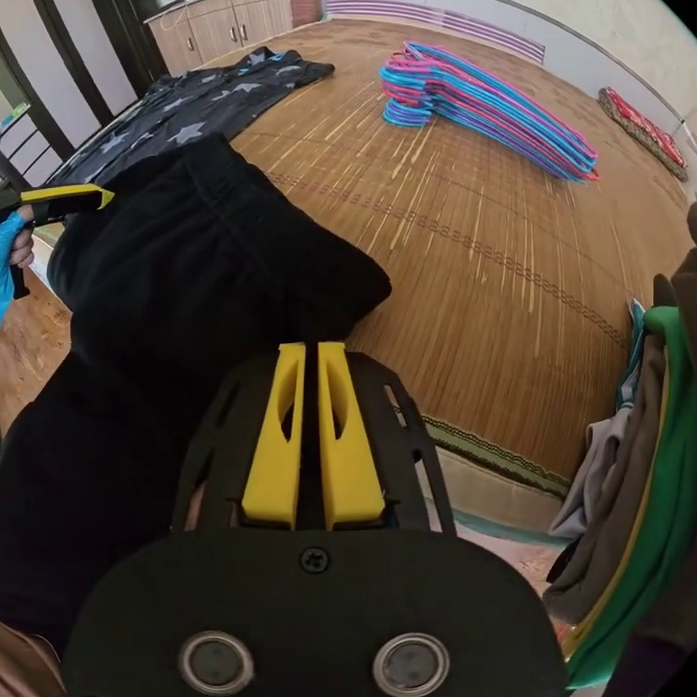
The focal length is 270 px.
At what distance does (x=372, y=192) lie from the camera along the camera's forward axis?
0.261 meters

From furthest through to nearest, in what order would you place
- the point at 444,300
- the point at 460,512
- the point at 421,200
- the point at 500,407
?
the point at 421,200 > the point at 444,300 > the point at 500,407 > the point at 460,512

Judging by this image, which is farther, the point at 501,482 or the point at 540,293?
the point at 540,293

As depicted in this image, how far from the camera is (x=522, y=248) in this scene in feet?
0.822

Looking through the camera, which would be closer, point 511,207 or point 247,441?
point 247,441

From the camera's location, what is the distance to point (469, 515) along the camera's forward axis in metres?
0.166

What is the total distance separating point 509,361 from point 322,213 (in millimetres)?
216

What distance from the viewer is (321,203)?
252 millimetres

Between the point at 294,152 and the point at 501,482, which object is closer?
the point at 501,482

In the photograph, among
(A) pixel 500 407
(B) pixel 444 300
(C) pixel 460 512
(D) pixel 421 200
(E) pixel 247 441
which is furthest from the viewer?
(D) pixel 421 200

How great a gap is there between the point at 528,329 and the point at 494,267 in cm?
6.6

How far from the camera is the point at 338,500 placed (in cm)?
6.1

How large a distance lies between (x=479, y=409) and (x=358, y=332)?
0.358ft

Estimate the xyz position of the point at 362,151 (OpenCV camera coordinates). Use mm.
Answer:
(23, -244, 289)

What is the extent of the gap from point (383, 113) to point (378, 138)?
0.086 metres

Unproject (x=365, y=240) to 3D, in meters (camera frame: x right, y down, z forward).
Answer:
(0.016, -0.098, 0.237)

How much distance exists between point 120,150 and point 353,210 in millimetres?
493

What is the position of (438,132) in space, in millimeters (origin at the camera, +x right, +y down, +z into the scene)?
(144, -320, 323)

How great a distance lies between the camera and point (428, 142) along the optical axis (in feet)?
1.011

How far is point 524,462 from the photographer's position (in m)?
0.181

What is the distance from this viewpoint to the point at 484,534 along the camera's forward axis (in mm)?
165

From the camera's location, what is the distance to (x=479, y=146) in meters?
0.319

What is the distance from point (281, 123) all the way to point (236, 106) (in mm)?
135
